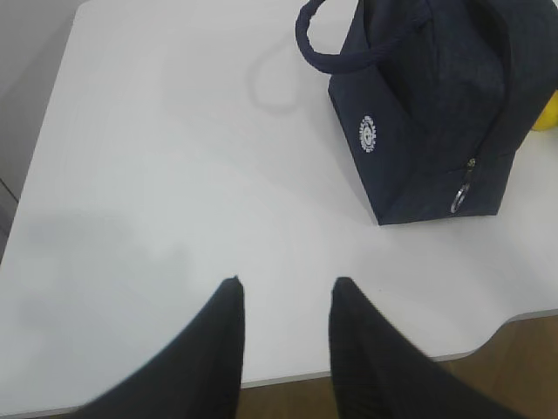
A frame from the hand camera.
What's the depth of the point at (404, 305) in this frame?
377 millimeters.
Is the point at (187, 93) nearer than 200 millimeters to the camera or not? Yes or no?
No.
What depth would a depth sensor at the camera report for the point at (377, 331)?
88 millimeters.
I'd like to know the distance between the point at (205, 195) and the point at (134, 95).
187 millimeters.
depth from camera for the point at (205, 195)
448 millimeters.
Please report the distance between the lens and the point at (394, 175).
391 millimeters.
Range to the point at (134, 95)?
540 millimeters.
